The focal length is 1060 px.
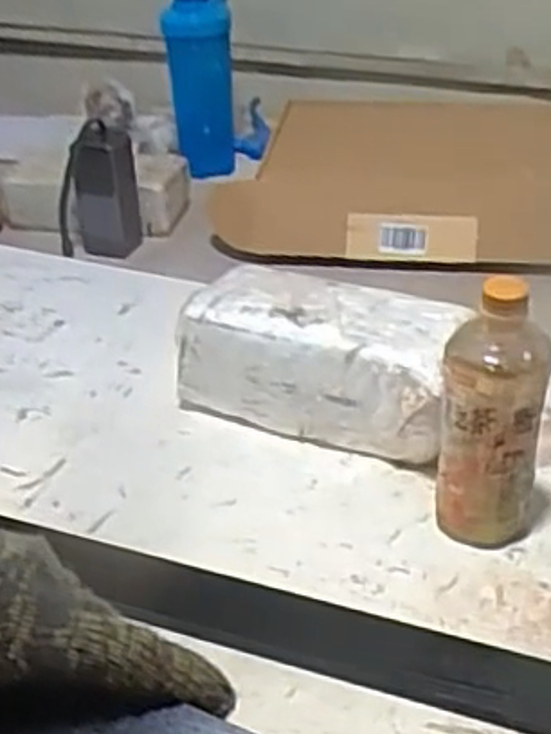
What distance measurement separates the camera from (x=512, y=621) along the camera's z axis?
0.71 meters

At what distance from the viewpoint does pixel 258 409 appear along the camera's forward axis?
3.039 feet

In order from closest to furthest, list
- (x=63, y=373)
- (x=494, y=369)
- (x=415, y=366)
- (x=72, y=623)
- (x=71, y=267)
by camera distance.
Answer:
(x=72, y=623) < (x=494, y=369) < (x=415, y=366) < (x=63, y=373) < (x=71, y=267)

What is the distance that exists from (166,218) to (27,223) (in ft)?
0.58

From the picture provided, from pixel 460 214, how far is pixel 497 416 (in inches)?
20.85

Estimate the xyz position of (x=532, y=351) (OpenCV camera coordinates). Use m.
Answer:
(0.174, -0.010, 0.726)

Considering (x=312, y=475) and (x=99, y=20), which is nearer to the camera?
(x=312, y=475)

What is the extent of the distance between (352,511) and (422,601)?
0.12 metres

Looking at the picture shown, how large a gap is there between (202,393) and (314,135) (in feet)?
1.82

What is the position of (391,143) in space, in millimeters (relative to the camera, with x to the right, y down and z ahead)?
(142, -269, 1337)

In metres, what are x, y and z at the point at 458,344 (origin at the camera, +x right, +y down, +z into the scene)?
(0.123, -0.014, 0.721)

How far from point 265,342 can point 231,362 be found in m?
0.04

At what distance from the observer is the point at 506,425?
0.72 metres

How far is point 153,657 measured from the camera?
1.140ft

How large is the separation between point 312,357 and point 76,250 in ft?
1.72

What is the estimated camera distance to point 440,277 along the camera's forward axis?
3.976 ft

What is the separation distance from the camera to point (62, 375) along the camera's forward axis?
103.9 centimetres

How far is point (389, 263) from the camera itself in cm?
122.6

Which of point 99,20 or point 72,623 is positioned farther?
point 99,20

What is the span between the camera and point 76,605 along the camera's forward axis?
34.9 centimetres

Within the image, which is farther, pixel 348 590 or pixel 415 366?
pixel 415 366

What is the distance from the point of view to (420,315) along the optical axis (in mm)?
881

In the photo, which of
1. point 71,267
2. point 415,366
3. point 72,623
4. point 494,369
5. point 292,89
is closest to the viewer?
point 72,623
